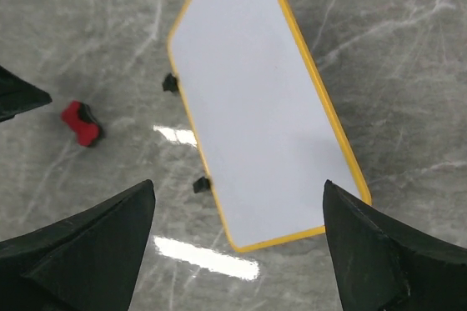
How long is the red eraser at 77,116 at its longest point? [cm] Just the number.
6.7
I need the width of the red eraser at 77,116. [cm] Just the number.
3.6
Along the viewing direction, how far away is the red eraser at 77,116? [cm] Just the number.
47.8
